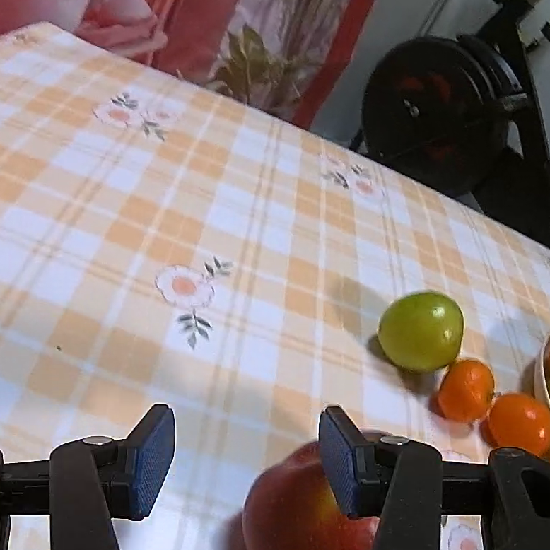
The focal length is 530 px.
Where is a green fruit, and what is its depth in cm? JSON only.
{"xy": [422, 326], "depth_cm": 26.4}
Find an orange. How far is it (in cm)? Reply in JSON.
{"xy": [465, 393], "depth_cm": 25.5}
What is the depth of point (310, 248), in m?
0.34
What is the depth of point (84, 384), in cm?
20.9
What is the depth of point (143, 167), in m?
0.34
